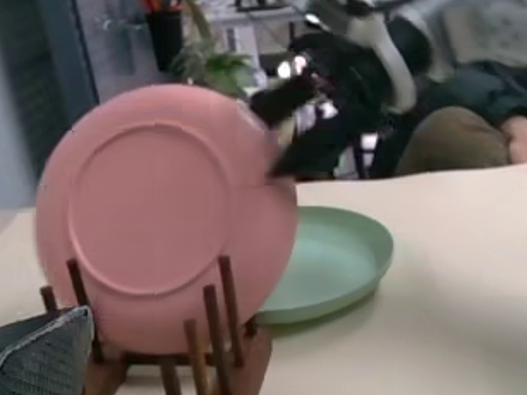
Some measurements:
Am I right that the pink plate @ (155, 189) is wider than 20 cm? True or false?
False.

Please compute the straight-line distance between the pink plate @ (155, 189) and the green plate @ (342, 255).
20.2 cm.

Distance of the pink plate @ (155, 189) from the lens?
44.6 cm.

